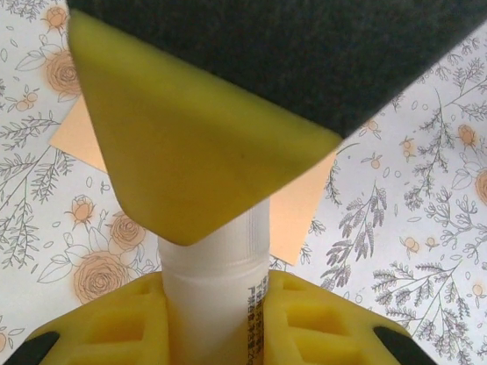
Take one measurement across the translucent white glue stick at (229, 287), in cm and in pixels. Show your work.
Physical size: about 2.3 cm
Edge pixels: (164, 287), (267, 287)
Apparent size = 267 - 164 = 103 px
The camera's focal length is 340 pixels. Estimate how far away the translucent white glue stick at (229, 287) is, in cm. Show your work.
Depth = focal length * physical size / apparent size = 340 * 2.3 / 103 = 7.6 cm
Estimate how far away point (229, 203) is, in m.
0.049
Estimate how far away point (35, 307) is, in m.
0.242
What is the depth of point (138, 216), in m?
0.065
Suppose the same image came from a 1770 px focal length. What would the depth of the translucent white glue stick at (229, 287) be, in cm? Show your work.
Depth = focal length * physical size / apparent size = 1770 * 2.3 / 103 = 39.5 cm
